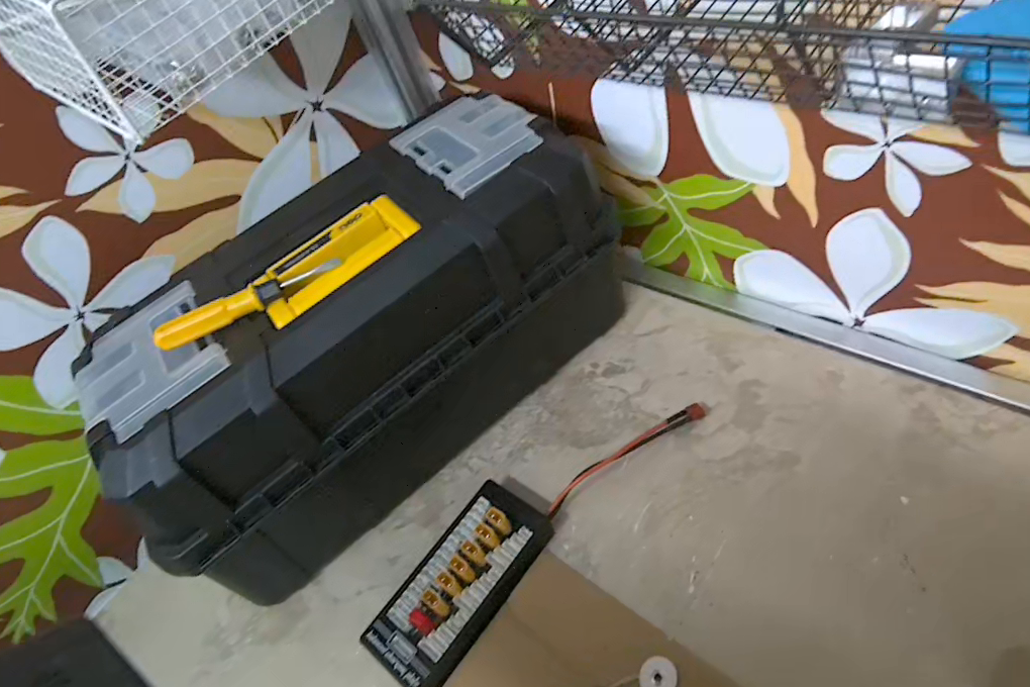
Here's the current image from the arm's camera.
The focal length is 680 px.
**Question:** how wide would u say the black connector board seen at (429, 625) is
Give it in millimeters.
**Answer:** 69

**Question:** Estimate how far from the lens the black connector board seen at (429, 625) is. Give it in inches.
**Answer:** 18.7

